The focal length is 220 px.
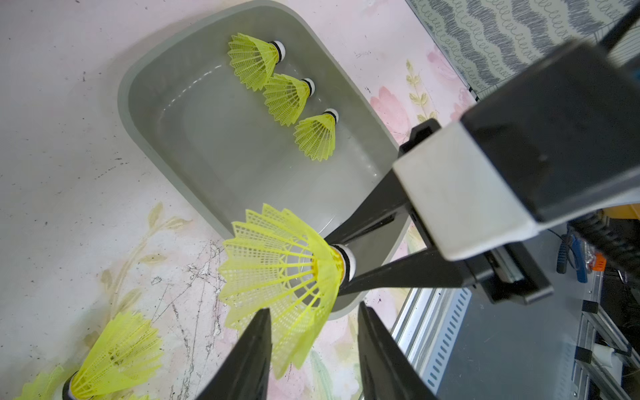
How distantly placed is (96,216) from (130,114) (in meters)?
0.12

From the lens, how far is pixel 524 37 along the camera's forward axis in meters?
0.48

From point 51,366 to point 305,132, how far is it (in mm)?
363

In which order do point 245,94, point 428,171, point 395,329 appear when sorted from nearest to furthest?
point 428,171
point 245,94
point 395,329

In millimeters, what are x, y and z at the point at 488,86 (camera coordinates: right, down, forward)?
(453, -265, 584)

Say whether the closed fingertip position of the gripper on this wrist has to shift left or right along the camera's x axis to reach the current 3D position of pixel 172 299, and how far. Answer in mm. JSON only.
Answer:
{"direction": "left", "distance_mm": 164}

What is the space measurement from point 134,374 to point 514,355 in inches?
26.24

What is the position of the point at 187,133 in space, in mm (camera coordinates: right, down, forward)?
(-162, -72, 285)

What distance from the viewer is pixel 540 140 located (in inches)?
1.82

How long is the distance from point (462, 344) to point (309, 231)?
473mm

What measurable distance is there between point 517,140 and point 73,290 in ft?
1.16

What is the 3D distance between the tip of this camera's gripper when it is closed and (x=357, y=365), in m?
0.31

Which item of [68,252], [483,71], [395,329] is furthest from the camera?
[483,71]

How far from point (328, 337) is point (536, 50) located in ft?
2.25

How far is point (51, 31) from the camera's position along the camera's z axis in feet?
0.81

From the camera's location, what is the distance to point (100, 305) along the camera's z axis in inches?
9.18

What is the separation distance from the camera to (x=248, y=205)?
0.991 ft

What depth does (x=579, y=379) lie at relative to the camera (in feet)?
1.80

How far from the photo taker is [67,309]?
0.733ft

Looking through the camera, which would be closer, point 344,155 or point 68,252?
point 68,252

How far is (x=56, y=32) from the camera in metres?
0.25

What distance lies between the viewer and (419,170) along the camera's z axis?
0.06 meters

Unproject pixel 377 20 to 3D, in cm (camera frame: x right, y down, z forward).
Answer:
(12.6, -32.9, 45.3)

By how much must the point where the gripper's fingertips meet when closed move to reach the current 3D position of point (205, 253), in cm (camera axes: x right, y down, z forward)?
(-13.6, 1.7, 18.2)

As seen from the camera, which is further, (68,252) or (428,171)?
(68,252)

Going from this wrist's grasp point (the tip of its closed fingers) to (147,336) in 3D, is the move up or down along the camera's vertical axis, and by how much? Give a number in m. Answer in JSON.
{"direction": "down", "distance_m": 0.095}

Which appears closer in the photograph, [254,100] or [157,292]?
[157,292]
